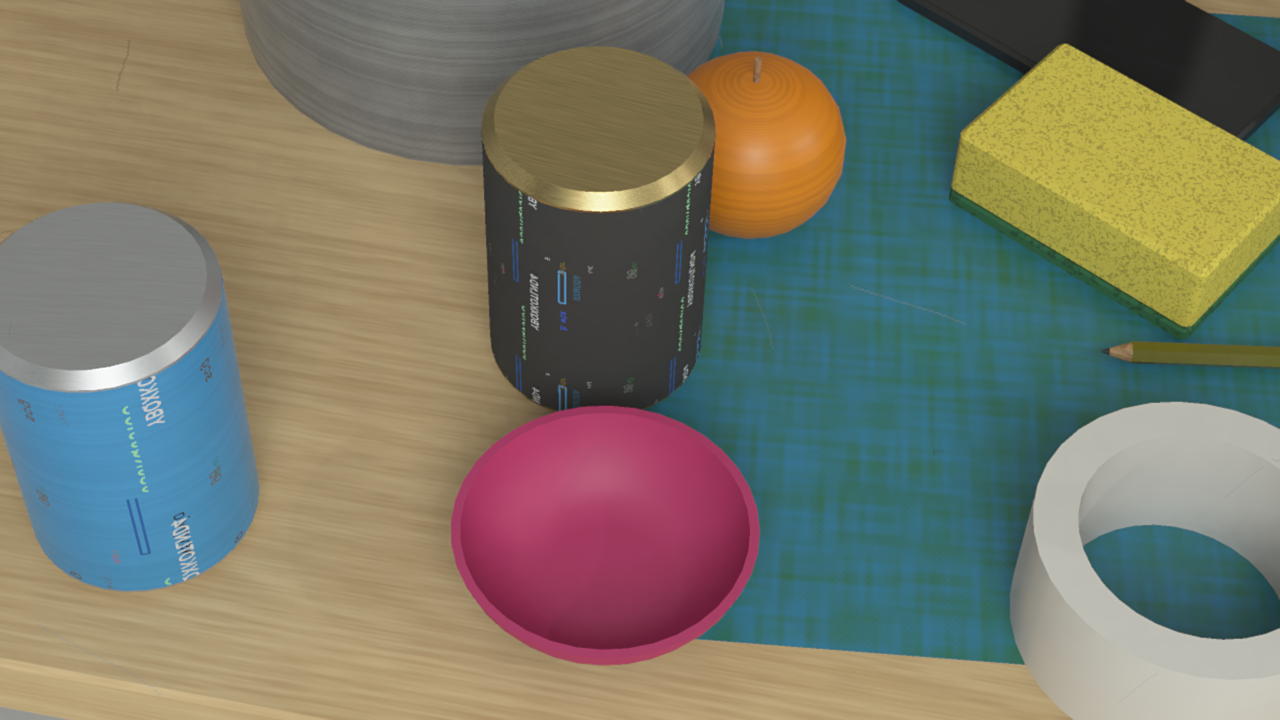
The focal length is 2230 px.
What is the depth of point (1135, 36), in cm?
88.3
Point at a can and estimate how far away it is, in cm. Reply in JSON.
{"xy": [597, 227], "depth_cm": 68.6}
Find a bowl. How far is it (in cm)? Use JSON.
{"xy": [605, 534], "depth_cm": 72.8}
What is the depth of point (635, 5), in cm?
80.4
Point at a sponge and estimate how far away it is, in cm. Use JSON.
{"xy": [1120, 189], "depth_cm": 78.9}
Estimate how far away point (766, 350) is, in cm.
78.5
